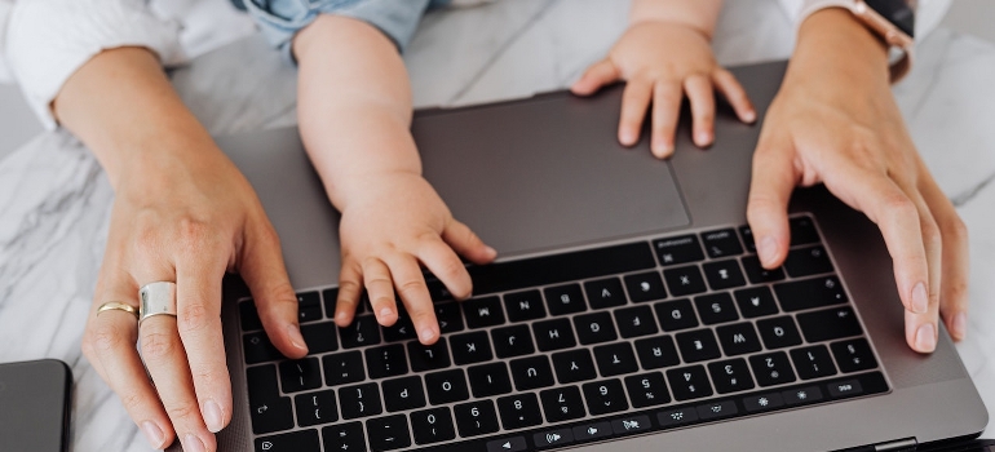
In camera coordinates, the spot at (x=865, y=318) has a depth of 61.8 cm.
The camera is separated from the space bar by 62.9 cm.
Going straight from the black keyboard key seen at (x=810, y=293) to the trackpad seen at (x=547, y=172) covers 13.8 cm.
